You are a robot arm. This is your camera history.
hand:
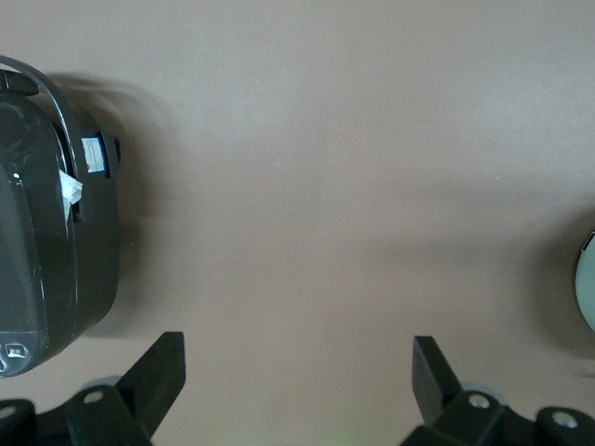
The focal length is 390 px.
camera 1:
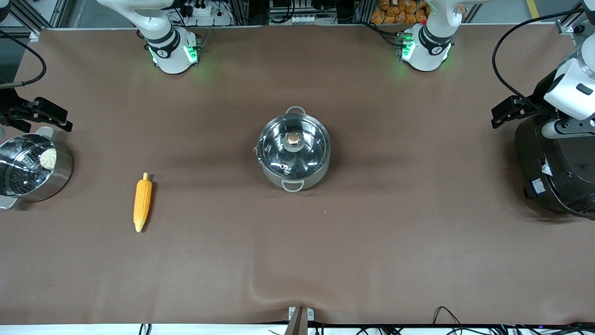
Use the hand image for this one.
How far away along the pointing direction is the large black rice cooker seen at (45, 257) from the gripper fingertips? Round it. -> 27 cm
